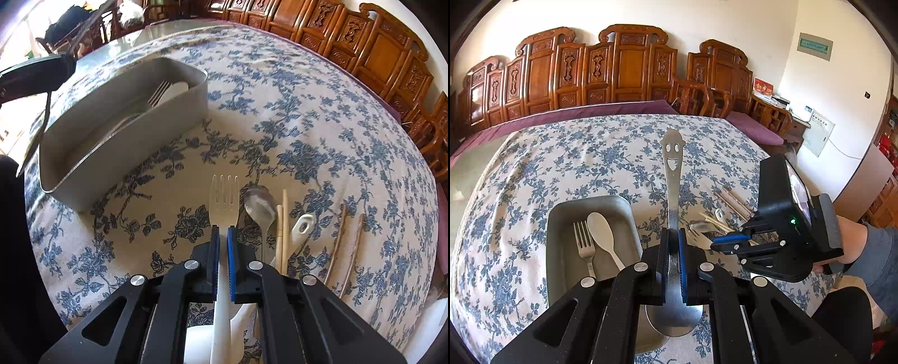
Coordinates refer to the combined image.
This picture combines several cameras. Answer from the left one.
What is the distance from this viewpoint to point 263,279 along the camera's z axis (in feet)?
0.22

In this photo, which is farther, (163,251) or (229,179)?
(229,179)

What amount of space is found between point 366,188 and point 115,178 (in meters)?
0.30

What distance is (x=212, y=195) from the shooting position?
151mm

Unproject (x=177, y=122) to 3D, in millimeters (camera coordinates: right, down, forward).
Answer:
(-47, -68, 164)

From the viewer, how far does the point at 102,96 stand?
0.17 m

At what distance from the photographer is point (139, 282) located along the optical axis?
62 mm

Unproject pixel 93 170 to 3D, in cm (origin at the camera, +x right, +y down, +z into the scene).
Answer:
(-11.2, -1.6, 11.8)

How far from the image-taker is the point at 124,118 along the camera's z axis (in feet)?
0.61

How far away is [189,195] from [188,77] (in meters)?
0.15

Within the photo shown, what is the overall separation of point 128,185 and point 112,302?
130 mm

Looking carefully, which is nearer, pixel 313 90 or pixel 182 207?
pixel 182 207

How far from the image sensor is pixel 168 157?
0.17 m

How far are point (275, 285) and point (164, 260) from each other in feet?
0.33

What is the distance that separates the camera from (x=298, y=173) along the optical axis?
17.2cm

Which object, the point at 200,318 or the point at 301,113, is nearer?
the point at 200,318

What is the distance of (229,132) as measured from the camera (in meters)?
0.19
